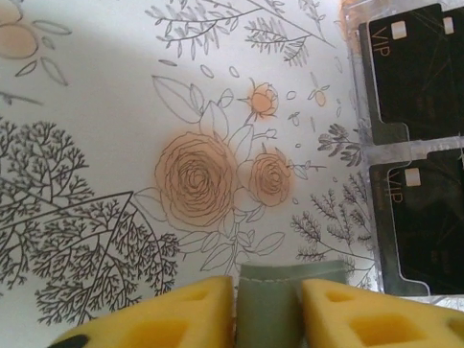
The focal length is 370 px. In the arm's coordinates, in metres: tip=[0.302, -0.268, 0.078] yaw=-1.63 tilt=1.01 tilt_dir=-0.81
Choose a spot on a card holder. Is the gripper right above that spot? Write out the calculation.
Card holder: at (272, 337)
Spot straight below the gripper: (281, 291)
Offset right in the image: about -0.001 m
Offset up in the image: about -0.011 m
Image right, in the arm's axes = (cos(yaw), sin(yaw)) = (cos(-1.63), sin(-1.63)) = (-0.059, -0.998)
Image up, in the arm's axes = (-sin(yaw), cos(yaw)) = (0.998, -0.059)
Move = offset right * image right + offset up * image up = -0.001 * (-0.059, -0.998) + (-0.011) * (0.998, -0.059) = (-0.011, 0.002) m
Target = tip + move = (0.302, -0.268) + (-0.011, 0.002) = (0.291, -0.266) m
Distance to move = sqrt((-0.011)^2 + 0.002^2) = 0.011 m
Lined up (within 0.02 m)? 0.011 < 0.02, so yes
